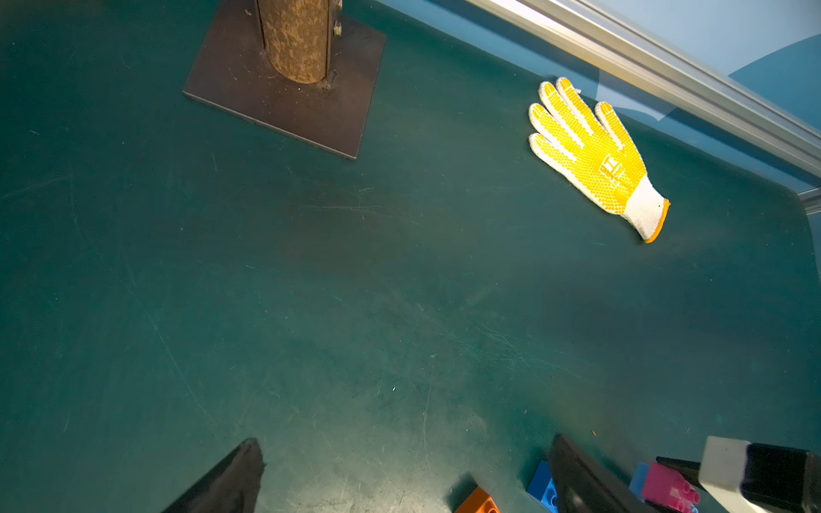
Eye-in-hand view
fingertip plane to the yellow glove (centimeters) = 32.1
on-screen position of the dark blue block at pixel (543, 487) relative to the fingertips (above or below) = below
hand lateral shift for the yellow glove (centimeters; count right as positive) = +22.4
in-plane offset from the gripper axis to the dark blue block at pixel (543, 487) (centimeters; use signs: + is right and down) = (+12.1, +18.6)
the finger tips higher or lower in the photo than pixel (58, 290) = lower
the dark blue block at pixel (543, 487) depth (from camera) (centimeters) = 25.4
